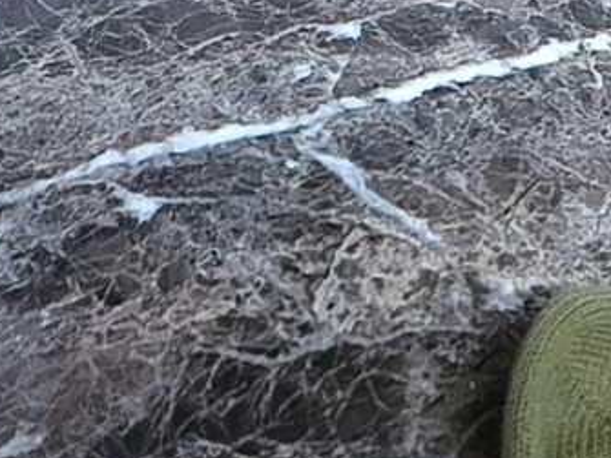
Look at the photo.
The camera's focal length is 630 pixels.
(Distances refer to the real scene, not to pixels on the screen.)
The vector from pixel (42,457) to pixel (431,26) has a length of 14.2 centimeters.
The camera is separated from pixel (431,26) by 16.5 centimeters.
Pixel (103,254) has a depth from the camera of 12.8 centimeters.
